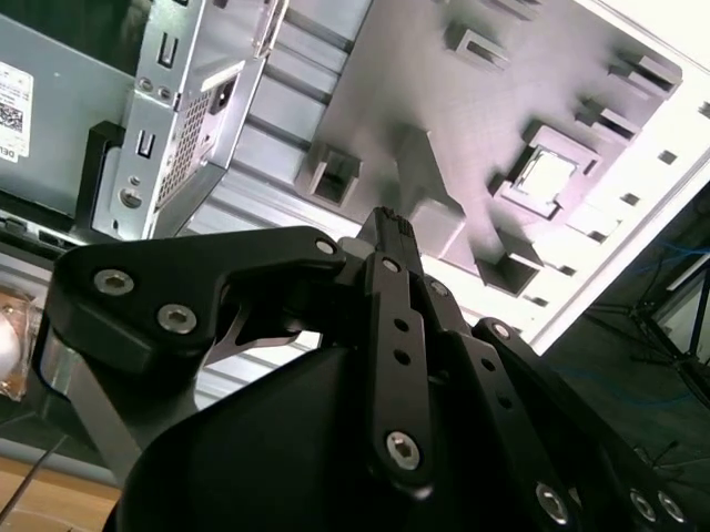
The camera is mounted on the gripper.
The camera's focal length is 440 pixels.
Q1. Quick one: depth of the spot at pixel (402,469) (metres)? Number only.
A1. 0.061

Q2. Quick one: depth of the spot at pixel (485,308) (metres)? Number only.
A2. 0.429

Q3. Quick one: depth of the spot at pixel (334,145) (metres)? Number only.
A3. 0.342

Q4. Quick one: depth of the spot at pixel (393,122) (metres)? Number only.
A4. 0.330

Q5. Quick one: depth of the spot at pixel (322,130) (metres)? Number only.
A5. 0.337

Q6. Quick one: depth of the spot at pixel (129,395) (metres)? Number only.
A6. 0.071

